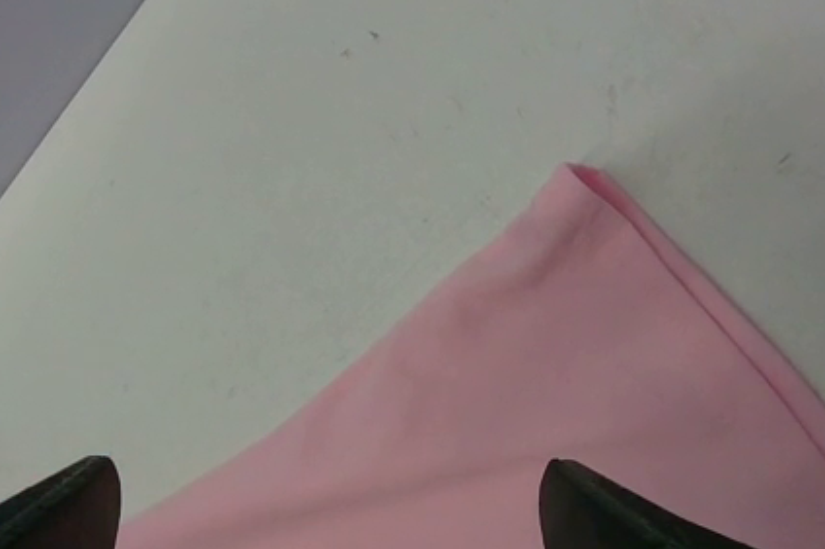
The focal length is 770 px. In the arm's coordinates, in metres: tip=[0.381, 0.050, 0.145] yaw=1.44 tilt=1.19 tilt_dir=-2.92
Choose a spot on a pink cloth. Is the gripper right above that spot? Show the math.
Pink cloth: at (489, 546)
Going straight down, the gripper lands at: (590, 485)
Error right in the image ~ -0.039 m
Error up in the image ~ -0.020 m
Image right, in the arm's axes = (cos(yaw), sin(yaw)) = (cos(1.44), sin(1.44)) = (0.130, 0.991)
Image up, in the arm's axes = (-sin(yaw), cos(yaw)) = (-0.991, 0.130)
Move = error right * image right + error up * image up = -0.039 * (0.130, 0.991) + (-0.020) * (-0.991, 0.130) = (0.015, -0.041) m
Target = tip + move = (0.381, 0.050) + (0.015, -0.041) = (0.396, 0.009) m
Length of the move = sqrt(0.015**2 + (-0.041)**2) = 0.044 m
Lined up (within 0.02 m)? 0.044 >= 0.02, so no
